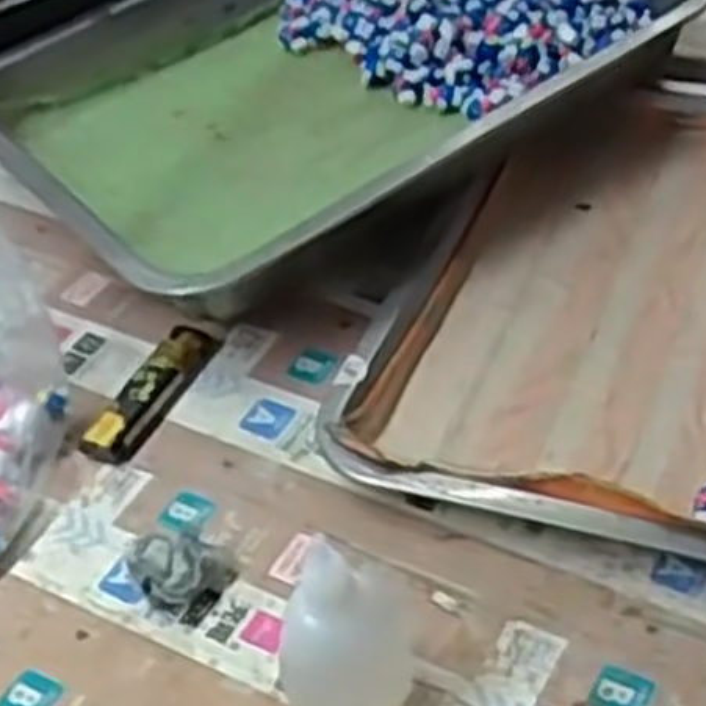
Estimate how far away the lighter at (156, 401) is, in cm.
54.5
